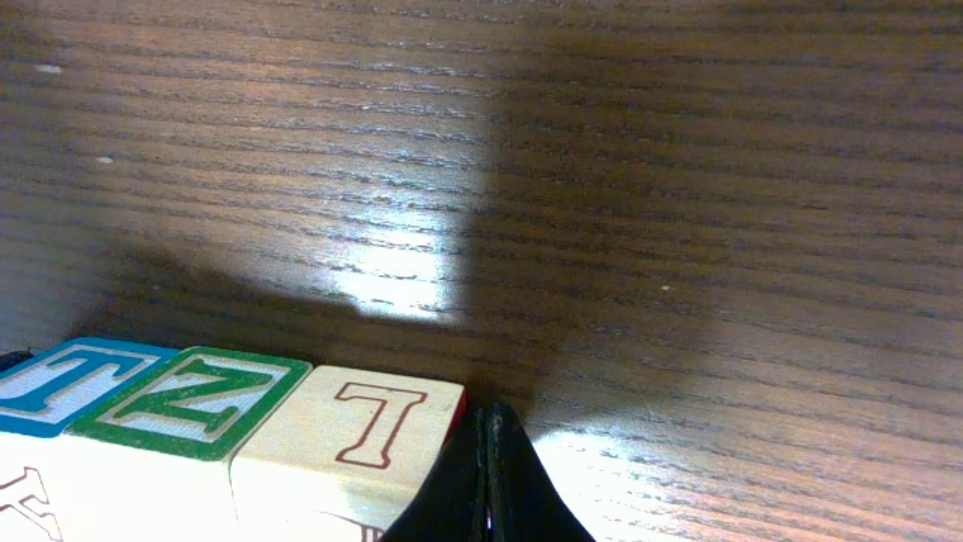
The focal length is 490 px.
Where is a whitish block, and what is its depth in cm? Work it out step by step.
Location: (333, 465)
Edges: (238, 453), (437, 453)
Apparent size = 437 - 238 = 199 px
Physical size ≈ 3.1 cm
Distance = focal length · physical size / apparent size = 490 · 3.1 / 199 = 7.6 cm
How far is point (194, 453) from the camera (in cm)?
7.5
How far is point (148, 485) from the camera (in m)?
0.08
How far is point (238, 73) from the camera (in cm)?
8.2
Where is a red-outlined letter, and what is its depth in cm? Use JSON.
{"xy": [366, 453], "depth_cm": 7.6}
